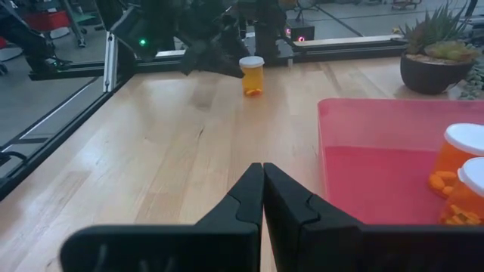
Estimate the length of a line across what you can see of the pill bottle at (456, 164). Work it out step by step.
Real size ≈ 7.5 cm
Edges: (445, 197), (471, 124)
Size in the image = √((471 - 445)² + (197 - 124)²) = 77 px
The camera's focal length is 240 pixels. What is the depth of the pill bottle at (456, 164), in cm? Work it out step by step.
Distance = focal length · real size / size in the image = 240 · 7.5 / 77 = 23.4 cm
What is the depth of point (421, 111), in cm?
28.2
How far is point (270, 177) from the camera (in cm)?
8.8
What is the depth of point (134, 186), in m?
0.30
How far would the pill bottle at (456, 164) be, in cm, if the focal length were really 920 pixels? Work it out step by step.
Distance = focal length · real size / size in the image = 920 · 7.5 / 77 = 89.6 cm
